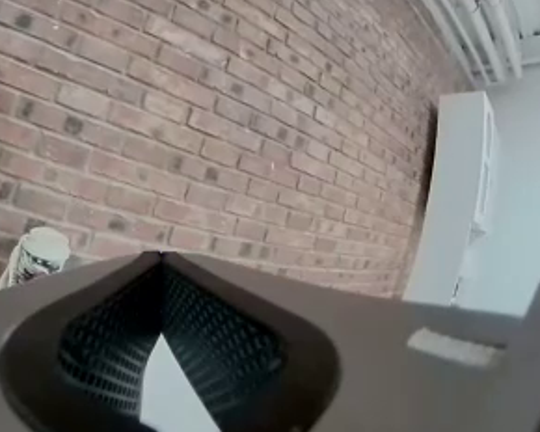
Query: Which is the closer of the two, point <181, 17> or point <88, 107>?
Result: point <88, 107>
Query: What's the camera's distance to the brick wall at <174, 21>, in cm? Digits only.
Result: 51.5
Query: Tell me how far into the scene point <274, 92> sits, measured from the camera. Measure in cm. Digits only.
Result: 76.0
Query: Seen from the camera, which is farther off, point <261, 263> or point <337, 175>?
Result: point <337, 175>
